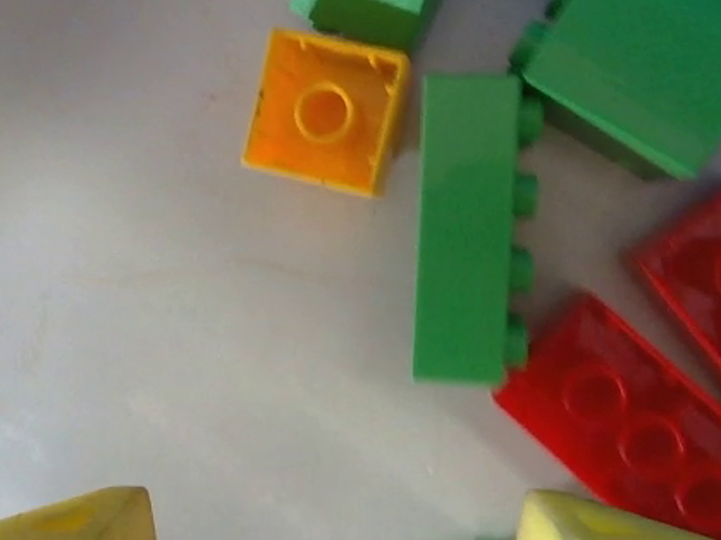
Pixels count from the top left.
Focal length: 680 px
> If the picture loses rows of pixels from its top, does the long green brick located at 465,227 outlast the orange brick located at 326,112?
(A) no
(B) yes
B
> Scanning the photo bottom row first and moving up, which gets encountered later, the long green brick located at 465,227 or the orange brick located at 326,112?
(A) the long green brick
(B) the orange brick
B
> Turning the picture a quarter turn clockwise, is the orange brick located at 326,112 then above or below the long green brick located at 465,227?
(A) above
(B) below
A
